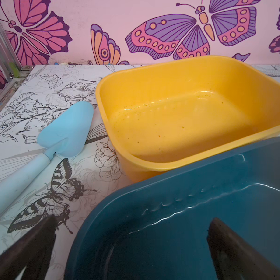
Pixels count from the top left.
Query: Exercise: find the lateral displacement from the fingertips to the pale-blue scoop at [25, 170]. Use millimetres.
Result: Just about 125 millimetres left.
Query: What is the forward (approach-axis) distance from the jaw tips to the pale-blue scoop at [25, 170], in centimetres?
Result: The pale-blue scoop at [25, 170] is 8.5 centimetres ahead.
